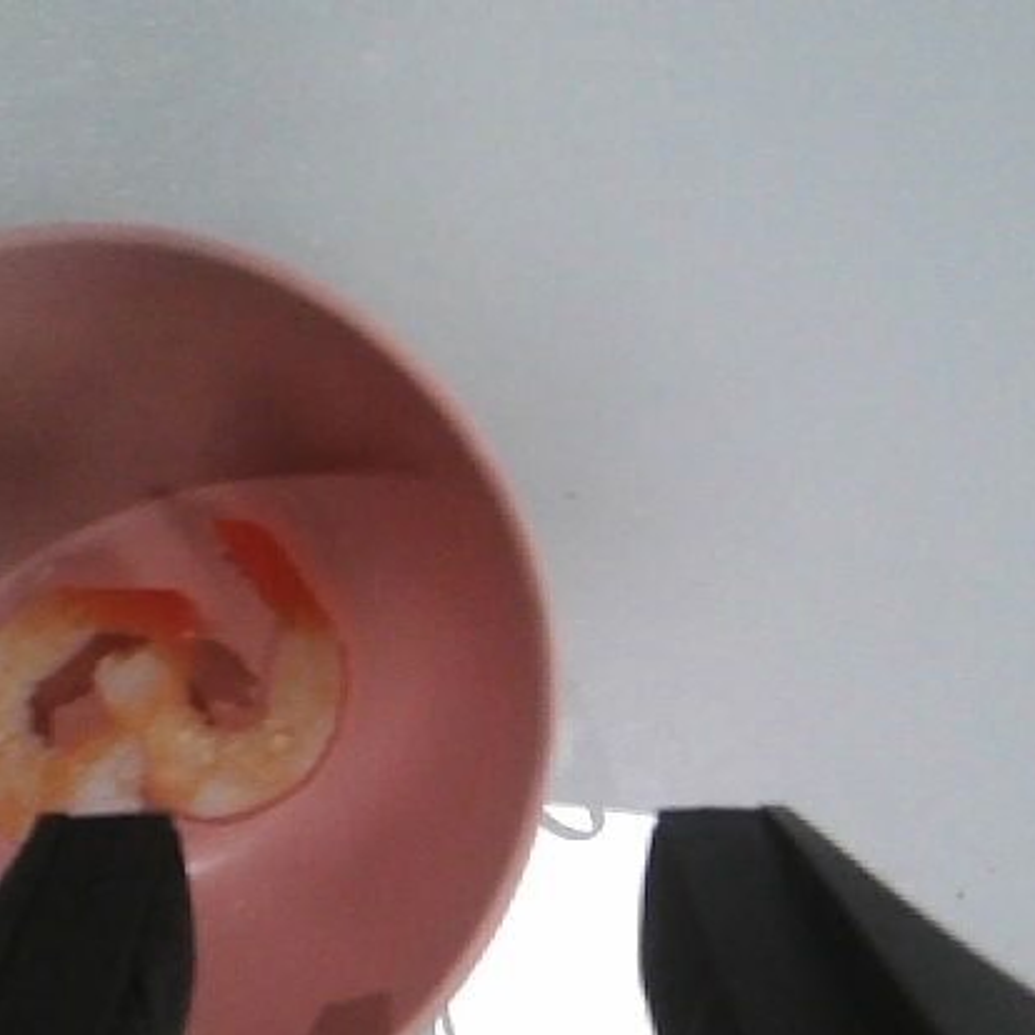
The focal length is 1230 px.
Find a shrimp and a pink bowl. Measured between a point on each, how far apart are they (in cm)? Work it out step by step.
Shrimp: pixel (158, 751), depth ≈ 21.9 cm
Pink bowl: pixel (21, 411), depth ≈ 20.7 cm
Gap across the image ≈ 6.2 cm
Depth gap = 21.9 - 20.7 = 1.2 cm
Distance = sqrt(gap across the image^2 + depth gap^2) = sqrt(6.2^2 + 1.2^2) = 6.3 cm
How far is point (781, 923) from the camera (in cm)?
9.5
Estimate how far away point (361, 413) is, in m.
0.195
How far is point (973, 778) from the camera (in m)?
0.239
